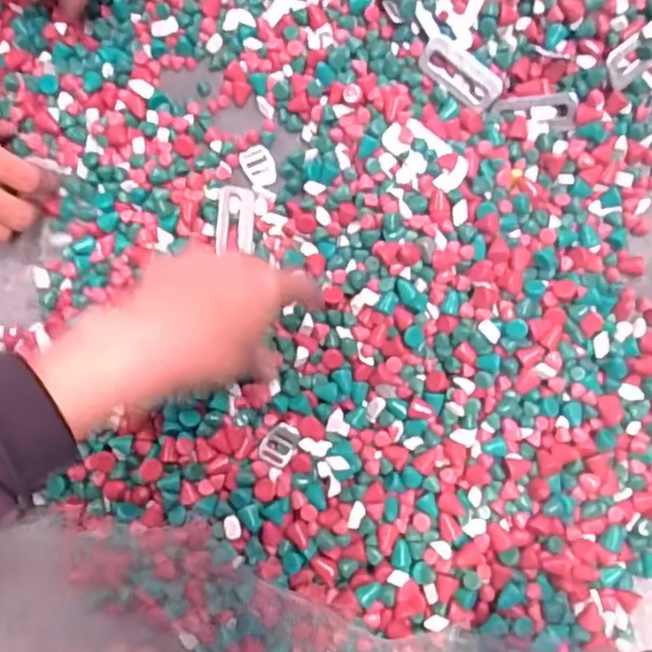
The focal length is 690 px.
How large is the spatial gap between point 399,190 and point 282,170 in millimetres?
88

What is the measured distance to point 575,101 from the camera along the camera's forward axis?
0.468 metres

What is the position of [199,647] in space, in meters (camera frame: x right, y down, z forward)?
(-0.083, 0.212, 0.456)

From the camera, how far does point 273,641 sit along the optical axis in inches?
17.70

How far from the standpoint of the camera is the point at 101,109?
488 mm

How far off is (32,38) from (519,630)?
0.524 metres

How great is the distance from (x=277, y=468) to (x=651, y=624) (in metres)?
0.272

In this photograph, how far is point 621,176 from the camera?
47.2 cm

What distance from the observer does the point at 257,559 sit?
0.447 meters

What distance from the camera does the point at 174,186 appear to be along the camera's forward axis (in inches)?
18.91

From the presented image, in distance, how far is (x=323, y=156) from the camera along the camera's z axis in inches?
19.17

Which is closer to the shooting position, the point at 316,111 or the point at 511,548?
the point at 511,548

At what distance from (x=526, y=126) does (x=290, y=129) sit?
16.7 centimetres

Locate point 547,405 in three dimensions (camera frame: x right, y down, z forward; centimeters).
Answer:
(14.5, 5.2, 45.3)

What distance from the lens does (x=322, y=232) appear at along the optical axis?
484 mm

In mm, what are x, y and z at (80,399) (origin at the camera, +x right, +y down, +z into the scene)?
(-98, 30, 276)

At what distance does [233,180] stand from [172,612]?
0.296 m

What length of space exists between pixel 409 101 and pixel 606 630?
1.251 ft

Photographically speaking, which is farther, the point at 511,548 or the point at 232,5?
the point at 232,5

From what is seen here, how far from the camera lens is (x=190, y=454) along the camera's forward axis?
458mm
